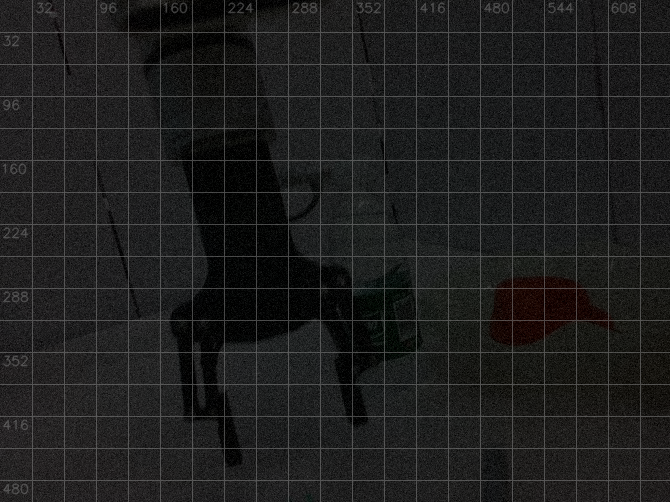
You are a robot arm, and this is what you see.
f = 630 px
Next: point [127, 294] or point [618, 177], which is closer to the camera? Point [618, 177] is nearer.
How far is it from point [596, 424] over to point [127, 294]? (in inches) Approximately 25.4 inches.
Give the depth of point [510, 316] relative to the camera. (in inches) Depth: 18.3 inches.
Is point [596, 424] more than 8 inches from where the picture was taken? Yes.
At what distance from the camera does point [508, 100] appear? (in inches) Looks like 28.2 inches.
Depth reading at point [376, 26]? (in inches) Somewhere near 35.5 inches.
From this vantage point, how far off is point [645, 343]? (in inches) I'd estimate 15.2 inches.
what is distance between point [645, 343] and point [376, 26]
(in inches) Roughly 25.6 inches in a straight line.
